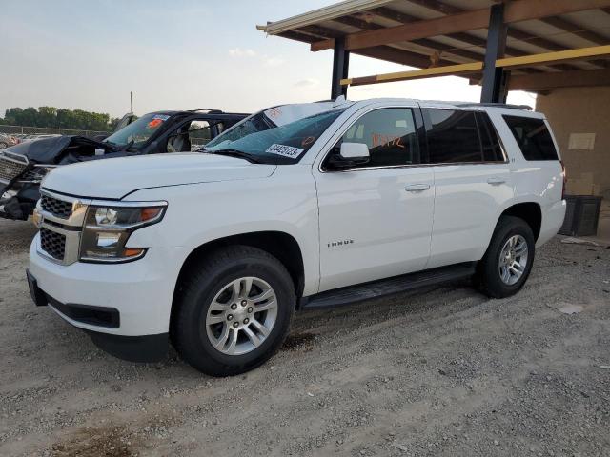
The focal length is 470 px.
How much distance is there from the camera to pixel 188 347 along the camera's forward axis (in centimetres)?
292

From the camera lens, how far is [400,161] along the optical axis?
386cm

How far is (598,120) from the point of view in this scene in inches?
602

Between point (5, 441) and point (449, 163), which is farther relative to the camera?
point (449, 163)

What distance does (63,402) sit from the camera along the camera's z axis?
9.35ft

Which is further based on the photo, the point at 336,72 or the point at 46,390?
the point at 336,72

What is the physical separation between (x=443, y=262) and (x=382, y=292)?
2.83ft

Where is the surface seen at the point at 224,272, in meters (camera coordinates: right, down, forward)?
(-0.50, 0.28, 2.94)

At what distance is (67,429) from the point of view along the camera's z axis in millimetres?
2582

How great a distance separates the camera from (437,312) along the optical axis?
4480mm

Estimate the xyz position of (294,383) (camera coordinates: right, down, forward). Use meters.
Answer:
(-0.07, 1.02, 3.13)

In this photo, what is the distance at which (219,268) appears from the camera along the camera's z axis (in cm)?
293

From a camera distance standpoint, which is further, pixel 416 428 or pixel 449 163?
pixel 449 163

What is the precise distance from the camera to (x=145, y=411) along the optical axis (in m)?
2.78

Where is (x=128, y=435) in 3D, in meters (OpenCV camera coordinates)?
(-0.95, 1.12, 2.55)

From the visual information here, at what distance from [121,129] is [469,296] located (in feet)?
20.5

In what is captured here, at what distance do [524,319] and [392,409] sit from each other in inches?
84.2

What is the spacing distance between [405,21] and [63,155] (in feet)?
23.7

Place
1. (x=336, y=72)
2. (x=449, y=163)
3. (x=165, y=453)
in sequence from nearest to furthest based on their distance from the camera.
(x=165, y=453) → (x=449, y=163) → (x=336, y=72)

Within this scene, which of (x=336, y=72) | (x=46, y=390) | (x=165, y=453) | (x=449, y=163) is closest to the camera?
(x=165, y=453)

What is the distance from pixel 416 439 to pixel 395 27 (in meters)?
9.52

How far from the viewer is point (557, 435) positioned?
8.61 ft

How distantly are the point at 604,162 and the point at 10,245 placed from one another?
53.4ft
